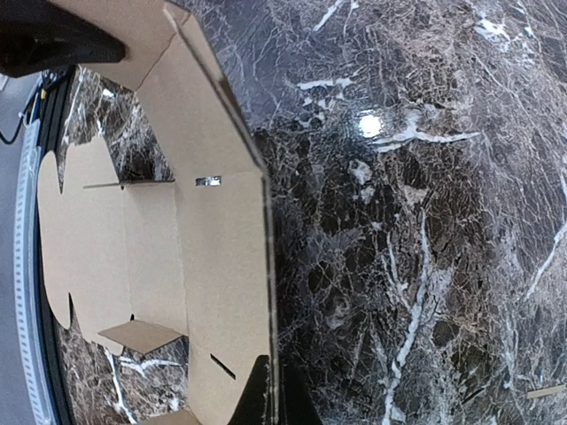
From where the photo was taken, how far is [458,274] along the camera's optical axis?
0.502ft

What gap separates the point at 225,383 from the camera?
0.150 m

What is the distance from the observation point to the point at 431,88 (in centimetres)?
17.3

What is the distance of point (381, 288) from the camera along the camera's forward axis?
16.8 centimetres

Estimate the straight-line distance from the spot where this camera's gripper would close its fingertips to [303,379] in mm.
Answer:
99

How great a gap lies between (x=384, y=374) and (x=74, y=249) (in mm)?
293

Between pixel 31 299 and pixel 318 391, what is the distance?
0.360 m

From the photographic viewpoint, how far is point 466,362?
0.465 feet

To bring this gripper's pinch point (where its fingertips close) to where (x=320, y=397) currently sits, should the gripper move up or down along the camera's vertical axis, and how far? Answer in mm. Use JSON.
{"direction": "down", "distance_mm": 66}

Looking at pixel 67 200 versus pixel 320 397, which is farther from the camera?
pixel 67 200

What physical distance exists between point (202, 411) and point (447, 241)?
0.194 metres

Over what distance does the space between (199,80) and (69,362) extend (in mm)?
327

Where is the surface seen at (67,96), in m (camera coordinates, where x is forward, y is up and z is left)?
(0.326, 0.159, 0.282)

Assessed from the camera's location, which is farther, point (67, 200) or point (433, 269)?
point (67, 200)

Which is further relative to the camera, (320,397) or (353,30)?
(353,30)

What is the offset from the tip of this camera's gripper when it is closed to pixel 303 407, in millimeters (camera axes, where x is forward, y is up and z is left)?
(-31, 5, -6)

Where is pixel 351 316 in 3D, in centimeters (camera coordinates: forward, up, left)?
(17.1, -6.2, -4.6)

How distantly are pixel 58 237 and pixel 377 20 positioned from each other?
37.3cm

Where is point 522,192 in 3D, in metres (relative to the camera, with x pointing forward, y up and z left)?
(0.144, 0.013, -0.152)

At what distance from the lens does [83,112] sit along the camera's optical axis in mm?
300

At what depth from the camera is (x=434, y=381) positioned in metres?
0.146

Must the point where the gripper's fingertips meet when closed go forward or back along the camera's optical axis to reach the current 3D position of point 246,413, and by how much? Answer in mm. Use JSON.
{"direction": "back", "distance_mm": 33}

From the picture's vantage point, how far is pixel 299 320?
0.596 ft

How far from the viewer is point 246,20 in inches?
9.24

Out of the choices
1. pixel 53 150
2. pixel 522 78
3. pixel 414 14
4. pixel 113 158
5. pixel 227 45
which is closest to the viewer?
pixel 522 78

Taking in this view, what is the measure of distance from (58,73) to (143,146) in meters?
0.265

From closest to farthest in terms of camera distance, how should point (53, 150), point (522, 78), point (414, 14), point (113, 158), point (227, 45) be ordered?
point (522, 78) < point (414, 14) < point (227, 45) < point (113, 158) < point (53, 150)
